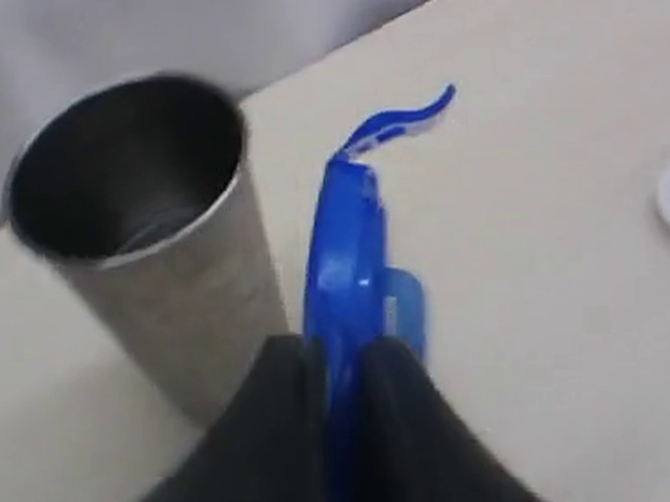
> Depth of point (411, 376) from the viewer in centimetres? Digits only.
10.8
> Identify whichever of point (138, 326) and point (483, 351) lies farther from the camera.
point (483, 351)
> Does the gap between the lens and point (272, 301) exceed 20 cm? (yes/no)
yes
> Point (604, 9) closer than point (410, 445)? (yes/no)
no
> What distance is point (18, 195) from the camera at in centimetres? Digits only.
31.7
